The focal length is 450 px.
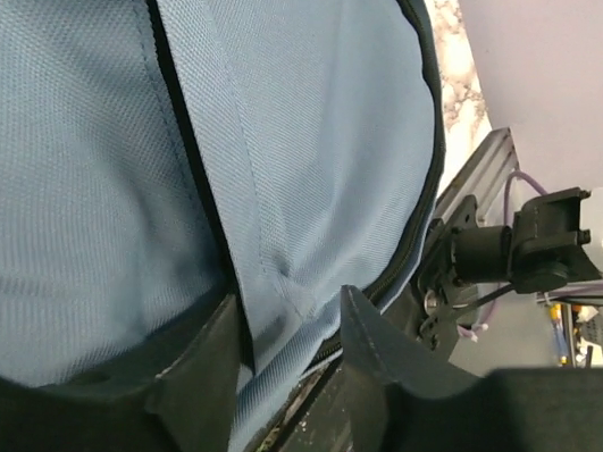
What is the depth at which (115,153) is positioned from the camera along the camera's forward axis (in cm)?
12.4

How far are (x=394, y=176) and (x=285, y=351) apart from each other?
113mm

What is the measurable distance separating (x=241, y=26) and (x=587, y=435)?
6.00 inches

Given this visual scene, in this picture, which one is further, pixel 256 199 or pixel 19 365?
pixel 256 199

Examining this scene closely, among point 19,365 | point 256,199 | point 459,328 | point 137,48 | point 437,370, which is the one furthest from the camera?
point 459,328

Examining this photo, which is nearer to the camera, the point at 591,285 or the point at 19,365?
the point at 19,365

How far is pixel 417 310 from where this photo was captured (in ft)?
1.43

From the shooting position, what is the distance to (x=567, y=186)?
694mm

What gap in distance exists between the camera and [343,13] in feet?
0.71

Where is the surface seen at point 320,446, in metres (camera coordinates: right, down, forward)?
(0.014, 0.160, 0.317)

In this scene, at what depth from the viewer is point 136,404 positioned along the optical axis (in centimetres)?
5.0

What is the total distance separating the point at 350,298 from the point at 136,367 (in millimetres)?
64

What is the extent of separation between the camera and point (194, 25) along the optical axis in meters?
0.12

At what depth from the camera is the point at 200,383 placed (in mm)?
77

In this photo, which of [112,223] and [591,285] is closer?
[112,223]

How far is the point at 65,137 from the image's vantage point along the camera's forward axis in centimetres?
11.2

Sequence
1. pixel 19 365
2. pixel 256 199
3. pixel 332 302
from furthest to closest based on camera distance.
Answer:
1. pixel 332 302
2. pixel 256 199
3. pixel 19 365

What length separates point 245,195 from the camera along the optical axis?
0.14 meters

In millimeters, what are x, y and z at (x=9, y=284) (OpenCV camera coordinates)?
(-65, 13, 99)

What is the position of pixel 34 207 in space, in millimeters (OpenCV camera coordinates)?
(-62, -4, 104)

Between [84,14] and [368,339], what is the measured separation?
105 millimetres

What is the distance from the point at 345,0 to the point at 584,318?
944 mm

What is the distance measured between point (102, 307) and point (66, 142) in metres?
0.04
